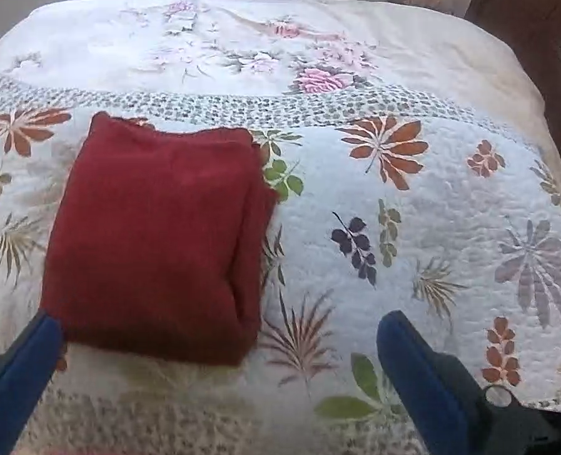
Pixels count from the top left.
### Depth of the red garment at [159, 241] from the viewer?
around 375 millimeters

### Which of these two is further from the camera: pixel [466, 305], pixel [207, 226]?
pixel [466, 305]

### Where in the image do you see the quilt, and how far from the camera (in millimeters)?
[437, 200], 575 millimeters

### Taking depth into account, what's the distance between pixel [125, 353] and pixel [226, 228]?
around 175 millimeters

